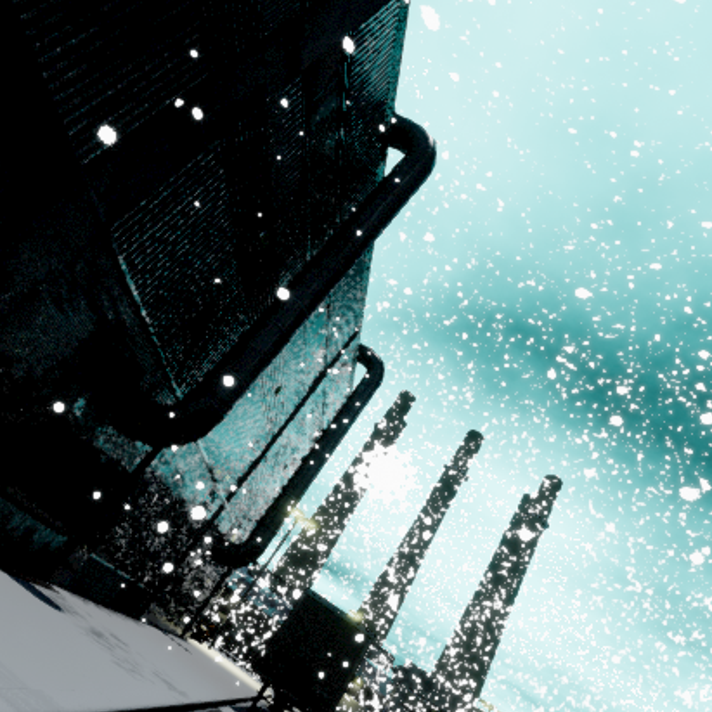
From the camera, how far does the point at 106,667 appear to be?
27.0 ft

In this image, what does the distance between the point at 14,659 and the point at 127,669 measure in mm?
4373

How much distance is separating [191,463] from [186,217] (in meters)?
8.83

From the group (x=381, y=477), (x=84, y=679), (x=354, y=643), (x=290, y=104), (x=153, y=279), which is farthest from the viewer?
(x=354, y=643)

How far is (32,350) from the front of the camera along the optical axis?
9019 millimetres

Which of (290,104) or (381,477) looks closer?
(381,477)

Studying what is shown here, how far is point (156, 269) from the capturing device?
10.8m

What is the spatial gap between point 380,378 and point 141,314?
18.7 metres

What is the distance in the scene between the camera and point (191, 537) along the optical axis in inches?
810

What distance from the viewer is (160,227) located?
33.8 ft

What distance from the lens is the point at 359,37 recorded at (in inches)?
521

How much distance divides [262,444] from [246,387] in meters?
10.3

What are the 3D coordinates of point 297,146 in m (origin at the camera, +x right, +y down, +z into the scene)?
(-1.40, -4.93, 13.20)

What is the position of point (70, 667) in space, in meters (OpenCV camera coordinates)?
(-3.53, 3.85, 6.75)

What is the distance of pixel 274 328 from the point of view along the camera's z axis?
43.4 feet

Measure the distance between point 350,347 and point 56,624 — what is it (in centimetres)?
1886

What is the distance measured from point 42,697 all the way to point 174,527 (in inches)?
560

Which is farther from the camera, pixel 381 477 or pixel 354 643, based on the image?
pixel 354 643

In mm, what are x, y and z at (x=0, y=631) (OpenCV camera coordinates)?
(-4016, 3112, 6197)

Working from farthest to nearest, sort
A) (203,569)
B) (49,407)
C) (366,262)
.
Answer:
1. (203,569)
2. (366,262)
3. (49,407)

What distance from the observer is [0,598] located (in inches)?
305

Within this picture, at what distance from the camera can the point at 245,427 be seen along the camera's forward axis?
19674 millimetres

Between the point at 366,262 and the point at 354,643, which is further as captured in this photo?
the point at 366,262
